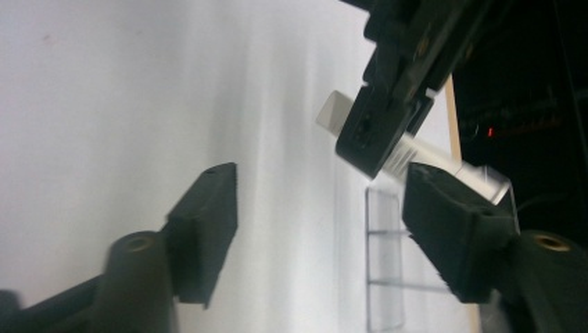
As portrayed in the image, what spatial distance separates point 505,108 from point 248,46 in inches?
64.95

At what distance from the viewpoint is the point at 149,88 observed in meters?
0.163

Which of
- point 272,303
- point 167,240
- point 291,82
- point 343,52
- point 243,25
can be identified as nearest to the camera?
point 167,240

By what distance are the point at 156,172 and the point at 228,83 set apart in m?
0.076

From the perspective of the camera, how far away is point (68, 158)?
0.440 feet

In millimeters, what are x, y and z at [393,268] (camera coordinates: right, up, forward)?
(94, -97, 285)

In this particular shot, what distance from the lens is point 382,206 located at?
28.9 cm

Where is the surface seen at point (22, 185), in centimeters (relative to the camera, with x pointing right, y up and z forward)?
(-11.1, -0.8, 12.3)

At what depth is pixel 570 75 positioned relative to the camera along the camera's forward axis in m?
1.286

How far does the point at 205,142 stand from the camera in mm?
181

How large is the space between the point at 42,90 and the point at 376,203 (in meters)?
0.252

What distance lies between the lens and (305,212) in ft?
0.738

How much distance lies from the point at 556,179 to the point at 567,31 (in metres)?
0.643

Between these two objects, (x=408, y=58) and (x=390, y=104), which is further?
(x=390, y=104)

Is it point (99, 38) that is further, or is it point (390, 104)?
point (99, 38)

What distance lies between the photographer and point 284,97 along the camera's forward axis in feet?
0.757

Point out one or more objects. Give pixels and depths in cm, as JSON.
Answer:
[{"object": "tube", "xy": [405, 149], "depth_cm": 13.7}]

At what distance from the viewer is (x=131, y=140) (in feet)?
0.502
